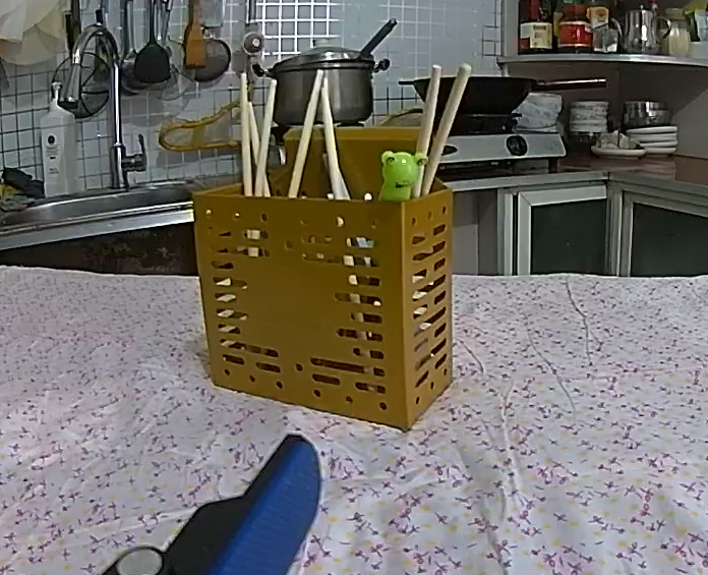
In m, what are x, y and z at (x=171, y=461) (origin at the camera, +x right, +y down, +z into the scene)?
(-0.107, 0.095, 0.334)

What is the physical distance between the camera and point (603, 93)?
6.358 feet

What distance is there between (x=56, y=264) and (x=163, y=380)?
840mm

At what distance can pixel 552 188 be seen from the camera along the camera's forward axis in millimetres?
1404

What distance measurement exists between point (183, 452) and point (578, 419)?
0.749 ft

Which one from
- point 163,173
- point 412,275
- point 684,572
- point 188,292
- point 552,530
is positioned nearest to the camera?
point 684,572

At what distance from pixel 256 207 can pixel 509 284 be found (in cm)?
31.2

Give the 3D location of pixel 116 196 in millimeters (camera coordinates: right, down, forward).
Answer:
(-589, -207, 1441)

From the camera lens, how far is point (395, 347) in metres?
0.349

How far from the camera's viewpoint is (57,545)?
262 millimetres

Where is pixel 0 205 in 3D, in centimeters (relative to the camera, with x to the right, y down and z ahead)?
(-86.4, -17.8, 132.0)

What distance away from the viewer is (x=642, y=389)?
1.199ft

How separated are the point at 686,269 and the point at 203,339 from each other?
120.8 cm

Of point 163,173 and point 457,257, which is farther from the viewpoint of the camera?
point 163,173

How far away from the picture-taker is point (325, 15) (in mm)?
1688

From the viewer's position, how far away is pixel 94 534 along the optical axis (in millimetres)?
271

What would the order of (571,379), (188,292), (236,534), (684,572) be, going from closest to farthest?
(236,534), (684,572), (571,379), (188,292)

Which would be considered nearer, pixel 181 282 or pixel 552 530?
pixel 552 530

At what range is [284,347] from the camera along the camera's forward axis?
38.8 cm

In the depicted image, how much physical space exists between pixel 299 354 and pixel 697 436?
23.8cm

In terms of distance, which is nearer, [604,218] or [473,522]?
[473,522]

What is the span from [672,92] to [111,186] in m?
1.762

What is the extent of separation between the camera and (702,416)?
320 mm
